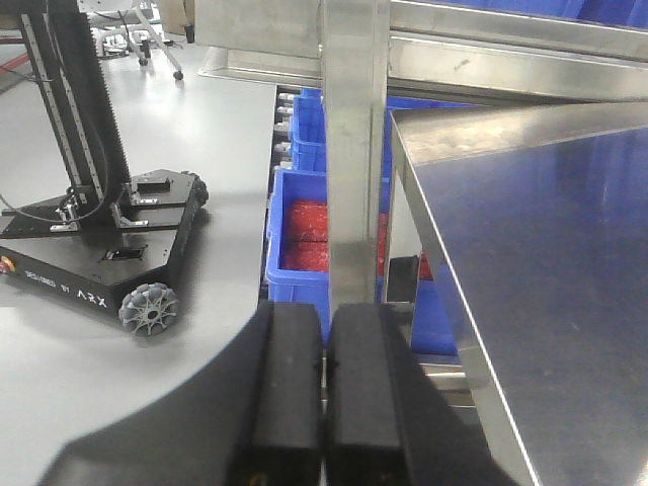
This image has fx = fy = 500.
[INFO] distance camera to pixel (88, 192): 1.34 metres
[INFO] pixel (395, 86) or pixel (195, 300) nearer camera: pixel (395, 86)
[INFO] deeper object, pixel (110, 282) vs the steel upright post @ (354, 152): pixel (110, 282)
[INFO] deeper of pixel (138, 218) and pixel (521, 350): pixel (138, 218)
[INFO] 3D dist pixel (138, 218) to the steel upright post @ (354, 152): 1.04 metres
